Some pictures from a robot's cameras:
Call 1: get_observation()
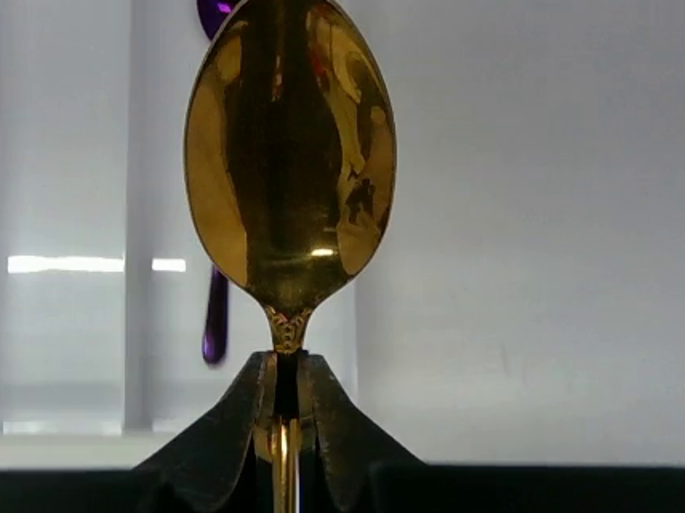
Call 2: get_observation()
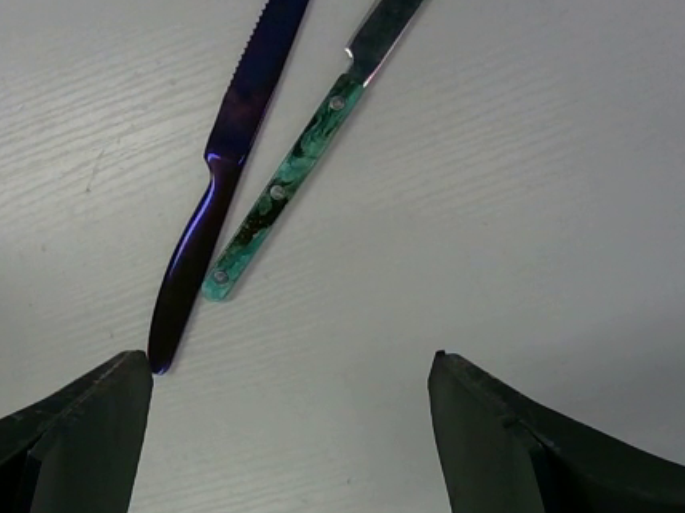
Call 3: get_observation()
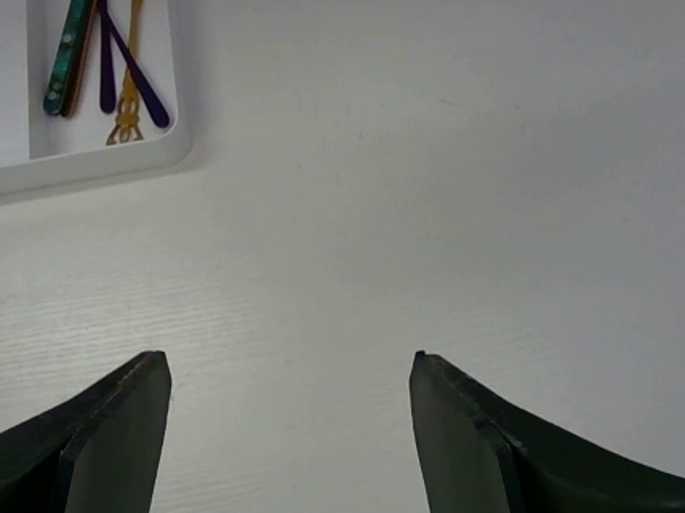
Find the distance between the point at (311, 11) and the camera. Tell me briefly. Depth: 0.459 m.
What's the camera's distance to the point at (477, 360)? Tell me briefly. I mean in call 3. Roughly 0.384 m.
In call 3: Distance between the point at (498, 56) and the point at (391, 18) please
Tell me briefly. Somewhere around 0.080 m.
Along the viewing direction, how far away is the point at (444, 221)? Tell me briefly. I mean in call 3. It's 0.411 m away.
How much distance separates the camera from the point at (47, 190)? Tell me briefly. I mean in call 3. Approximately 0.422 m.
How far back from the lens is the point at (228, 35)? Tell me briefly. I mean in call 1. 0.123 m.
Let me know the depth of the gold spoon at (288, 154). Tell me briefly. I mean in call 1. The camera is 0.124 m from the gold spoon at (288, 154).
